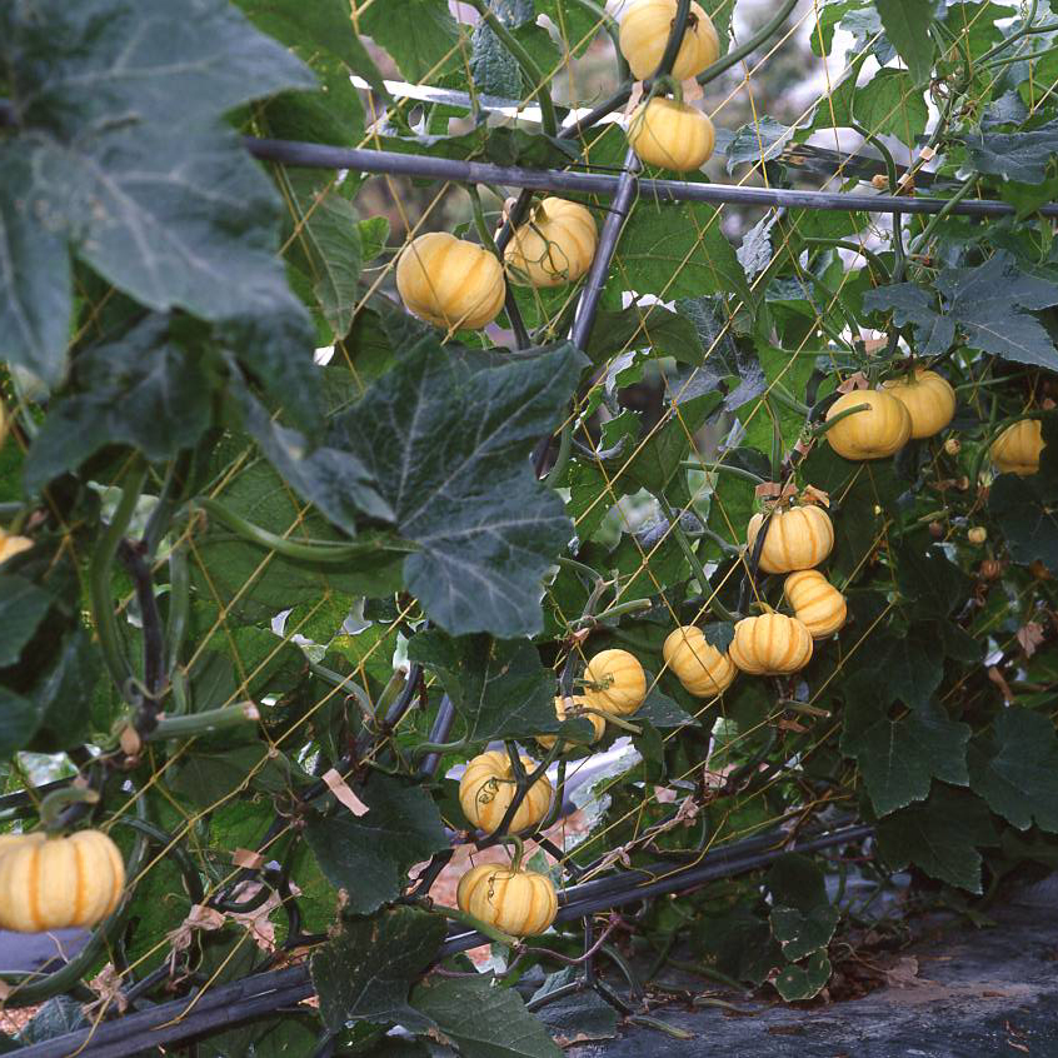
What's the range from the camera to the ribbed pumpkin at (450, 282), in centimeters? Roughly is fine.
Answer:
Roughly 155 centimeters from the viewpoint.
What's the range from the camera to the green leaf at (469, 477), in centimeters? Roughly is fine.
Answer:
Roughly 142 centimeters from the viewpoint.
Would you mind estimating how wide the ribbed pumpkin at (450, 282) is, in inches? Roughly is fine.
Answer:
About 4 inches across.
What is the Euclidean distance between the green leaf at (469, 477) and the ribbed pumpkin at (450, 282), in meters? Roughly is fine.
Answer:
Around 0.21 meters.
